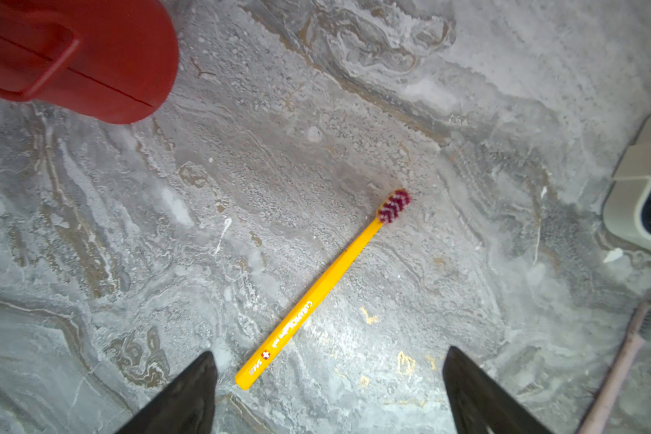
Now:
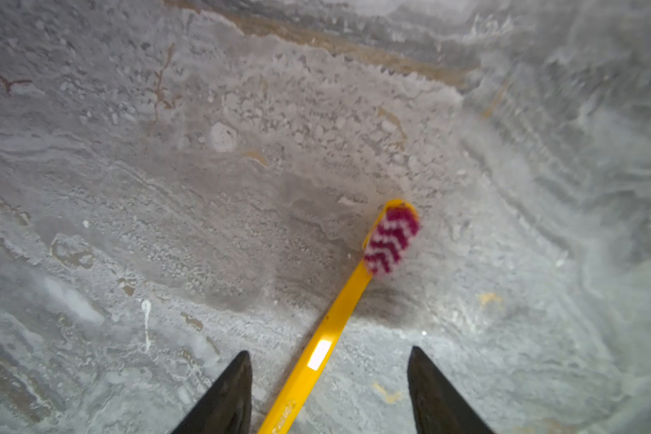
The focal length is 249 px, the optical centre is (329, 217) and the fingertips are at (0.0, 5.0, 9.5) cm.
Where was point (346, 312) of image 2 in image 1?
[357, 251]
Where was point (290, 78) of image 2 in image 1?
[359, 115]
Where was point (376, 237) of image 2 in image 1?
[387, 202]
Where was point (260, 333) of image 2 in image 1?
[298, 256]
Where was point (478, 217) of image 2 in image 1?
[439, 211]
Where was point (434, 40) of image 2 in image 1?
[431, 119]
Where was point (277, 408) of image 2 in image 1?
[293, 314]
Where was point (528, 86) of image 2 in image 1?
[471, 152]
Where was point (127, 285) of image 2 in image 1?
[221, 205]
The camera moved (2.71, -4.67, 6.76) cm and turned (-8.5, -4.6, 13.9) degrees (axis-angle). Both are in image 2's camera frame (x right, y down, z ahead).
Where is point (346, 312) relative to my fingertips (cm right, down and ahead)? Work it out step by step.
Same point in image 1: (357, 251)
Lens distortion: small
With the camera's turn undone = (357, 251) rotated by (8.5, 4.6, -13.9) degrees = (380, 204)
Shift in y = 204 - 312 = -108 px
Pixels from centre = 204 - 217 = -13 px
Depth = (focal length * move down - pixels from centre * move ahead) / shift = (249 * (-4.67) - (-13) * 6.76) / (-108) = (-1162.83 - (-87.88)) / (-108) = -1074.95 / (-108) = 10.0 cm
Right of the camera: about 0.7 cm
Down from the camera: about 3.5 cm
Offset = (right, down, depth) - fingertips = (0.7, 3.5, 10.0) - (0.0, 5.0, 9.5) = (0.7, -1.5, 0.5) cm
Is that point where the fingertips would close? maybe
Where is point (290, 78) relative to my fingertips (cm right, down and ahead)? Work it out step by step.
Same point in image 1: (359, 115)
Lens distortion: small
With the camera's turn undone = (359, 115) rotated by (8.5, 4.6, -13.9) degrees = (350, 60)
Shift in x = 350 - 290 = 60 px
Pixels from centre = 350 - 329 = 21 px
Depth = (focal length * move right - pixels from centre * move ahead) / shift = (249 * 2.71 - 21 * 6.76) / 60 = (674.79 - 141.96) / 60 = 532.83 / 60 = 8.9 cm
Right of the camera: about -1.4 cm
Down from the camera: about -4.7 cm
Offset = (right, down, depth) - fingertips = (-1.4, -4.7, 8.9) - (0.0, 5.0, 9.5) = (-1.4, -9.7, -0.6) cm
Is that point where the fingertips would close? no
